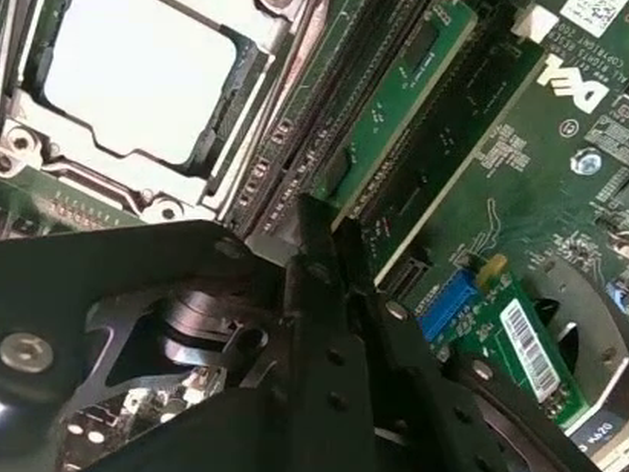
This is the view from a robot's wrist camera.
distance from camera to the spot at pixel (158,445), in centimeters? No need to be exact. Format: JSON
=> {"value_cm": 7}
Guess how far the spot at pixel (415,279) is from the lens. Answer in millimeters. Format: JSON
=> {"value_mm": 187}
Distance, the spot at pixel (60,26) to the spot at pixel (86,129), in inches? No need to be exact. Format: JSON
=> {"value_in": 1}
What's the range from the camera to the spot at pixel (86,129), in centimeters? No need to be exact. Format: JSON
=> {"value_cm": 17}
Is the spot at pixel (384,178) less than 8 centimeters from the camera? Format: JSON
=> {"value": false}
